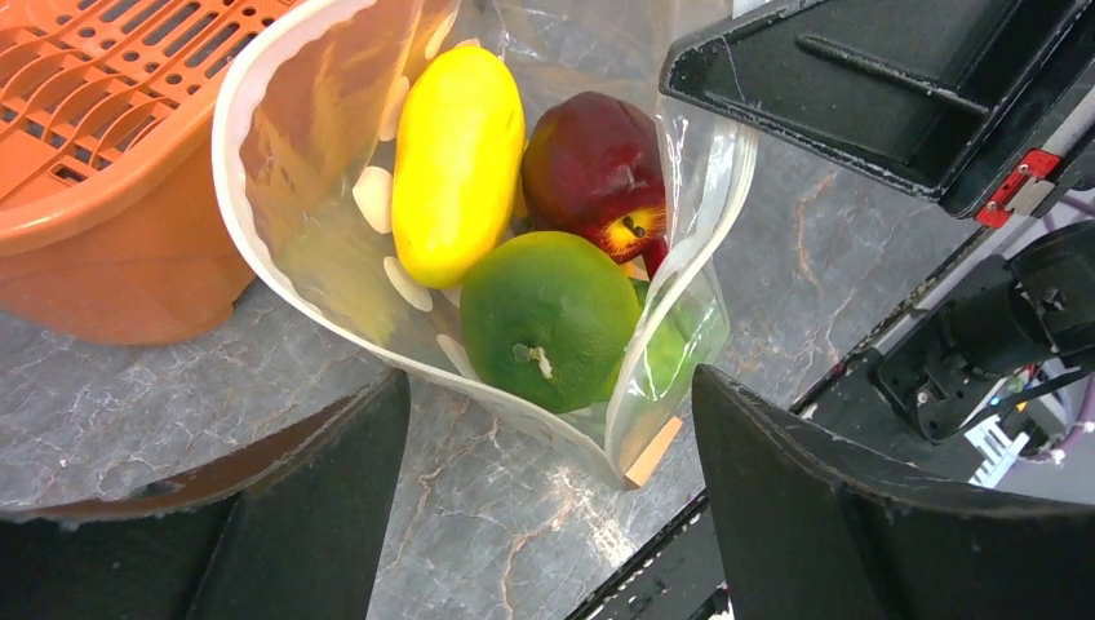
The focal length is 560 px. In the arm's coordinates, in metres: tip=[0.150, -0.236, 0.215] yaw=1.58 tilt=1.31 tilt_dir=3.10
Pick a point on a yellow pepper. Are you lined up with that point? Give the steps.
Yellow pepper: at (459, 162)
Going straight down, the gripper lands at: (479, 480)
Error right in the picture ≈ -0.028 m
Error up in the picture ≈ 0.105 m
Picture right, in the arm's axes = (cos(yaw), sin(yaw)) = (cos(1.58), sin(1.58)) = (-0.009, 1.000)
Picture up, in the arm's axes = (-sin(yaw), cos(yaw)) = (-1.000, -0.009)
Move = error right × picture right + error up × picture up = -0.028 × (-0.009, 1.000) + 0.105 × (-1.000, -0.009) = (-0.105, -0.029) m
New position = tip + move = (0.150, -0.236) + (-0.105, -0.029) = (0.045, -0.265) m
Length of the move = √((-0.105)² + (-0.029)²) = 0.109 m
Lined up (within 0.02 m)? 0.109 ≥ 0.02, so no
